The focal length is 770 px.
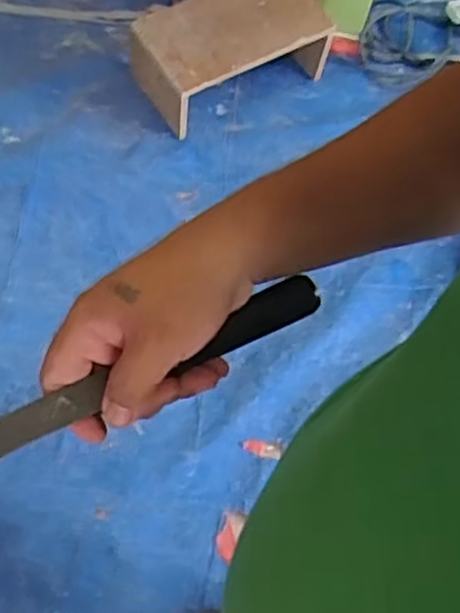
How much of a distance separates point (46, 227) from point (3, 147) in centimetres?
22.2

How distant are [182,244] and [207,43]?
1.211 meters

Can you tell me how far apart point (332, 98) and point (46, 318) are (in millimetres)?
775

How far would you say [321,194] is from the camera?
43.2 cm

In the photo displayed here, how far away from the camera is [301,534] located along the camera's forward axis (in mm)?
342

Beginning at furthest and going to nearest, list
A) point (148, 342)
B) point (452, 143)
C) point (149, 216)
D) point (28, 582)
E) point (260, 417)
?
point (149, 216) → point (260, 417) → point (28, 582) → point (452, 143) → point (148, 342)

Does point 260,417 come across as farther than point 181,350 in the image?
Yes

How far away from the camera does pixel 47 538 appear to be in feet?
4.207

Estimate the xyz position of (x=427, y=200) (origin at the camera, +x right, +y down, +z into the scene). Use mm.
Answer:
(110, -61, 439)

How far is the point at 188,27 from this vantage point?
1515 millimetres

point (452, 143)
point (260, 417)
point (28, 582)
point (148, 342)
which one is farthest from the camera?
point (260, 417)

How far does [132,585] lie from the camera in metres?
1.284

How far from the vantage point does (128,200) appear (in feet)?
5.079

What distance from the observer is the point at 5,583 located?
1.255 metres

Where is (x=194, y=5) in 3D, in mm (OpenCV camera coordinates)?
(-74, -626, 1536)

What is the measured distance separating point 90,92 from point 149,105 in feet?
0.447

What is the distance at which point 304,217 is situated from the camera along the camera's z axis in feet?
1.398

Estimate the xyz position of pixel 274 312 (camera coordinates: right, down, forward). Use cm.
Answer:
(2.5, 0.2, 44.8)

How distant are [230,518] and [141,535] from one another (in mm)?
153

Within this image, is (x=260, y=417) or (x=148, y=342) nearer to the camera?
(x=148, y=342)

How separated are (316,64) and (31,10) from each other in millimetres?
668

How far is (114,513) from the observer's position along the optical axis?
1.313 metres

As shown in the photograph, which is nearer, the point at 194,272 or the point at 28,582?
the point at 194,272
